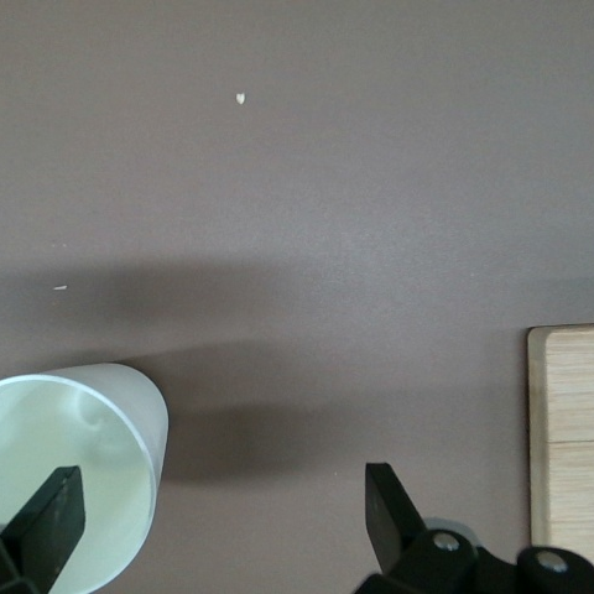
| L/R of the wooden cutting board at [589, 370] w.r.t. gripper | right |
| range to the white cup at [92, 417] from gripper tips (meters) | 0.10 |
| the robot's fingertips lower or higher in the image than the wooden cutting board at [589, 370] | lower |
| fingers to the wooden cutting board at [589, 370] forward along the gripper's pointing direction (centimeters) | 6 |
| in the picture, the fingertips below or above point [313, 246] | below |
